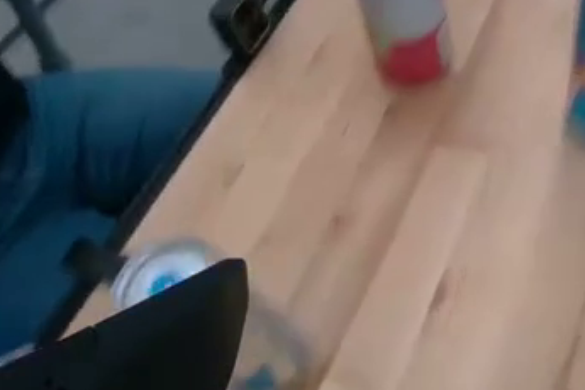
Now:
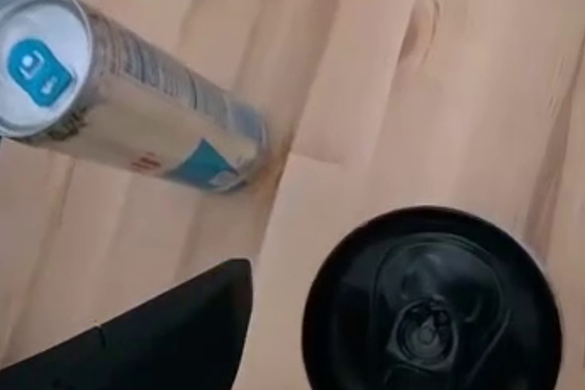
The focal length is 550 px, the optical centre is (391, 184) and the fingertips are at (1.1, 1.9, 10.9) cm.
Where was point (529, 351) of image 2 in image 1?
out of view
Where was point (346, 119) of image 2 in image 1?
[377, 356]
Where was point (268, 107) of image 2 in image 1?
[312, 334]
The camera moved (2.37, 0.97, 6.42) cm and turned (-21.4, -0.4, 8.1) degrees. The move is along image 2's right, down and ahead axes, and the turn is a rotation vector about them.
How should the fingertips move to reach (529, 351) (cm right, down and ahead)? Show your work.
In image 1: out of view, so can't triangulate
Depth by eye ≈ 11.3 cm
Right of the camera = (x - centre x) × depth / focal length = (529 - 391) × 11.3 / 550 = 2.8 cm
Down from the camera = (y - centre y) × depth / focal length = (351 - 184) × 11.3 / 550 = 3.4 cm
From the fingertips = (right, down, depth) - fingertips = (2.8, 3.4, 11.3) - (1.1, 1.9, 10.9) = (1.7, 1.5, 0.4) cm
Between the fingers? maybe
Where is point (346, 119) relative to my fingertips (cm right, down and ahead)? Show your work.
In image 1: (377, 356)
Lens distortion: small
Corrected for the turn = (377, 356) rotated by (21.4, 0.4, -8.1) degrees = (390, 146)
Disparity in x = 390 - 346 = 44 px
Pixels from centre = 390 - 391 = -1 px
Depth = (focal length × move right - pixels from centre × move ahead) / disparity = (550 × 2.37 - (-1) × 6.42) / 44 = (1303.5 - (-6.42)) / 44 = 1309.92 / 44 = 29.8 cm
Right of the camera = (x - centre x) × depth / focal length = (346 - 391) × 29.8 / 550 = -2.4 cm
Down from the camera = (y - centre y) × depth / focal length = (119 - 184) × 29.8 / 550 = -3.5 cm
From the fingertips = (right, down, depth) - fingertips = (-2.4, -3.5, 29.8) - (1.1, 1.9, 10.9) = (-3.5, -5.4, 18.9) cm
Between the fingers? no
